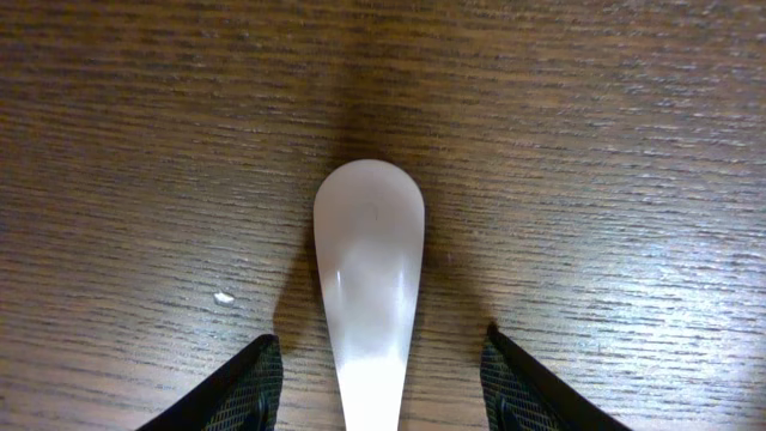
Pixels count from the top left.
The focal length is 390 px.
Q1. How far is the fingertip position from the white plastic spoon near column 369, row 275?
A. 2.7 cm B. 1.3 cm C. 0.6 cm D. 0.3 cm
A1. A.

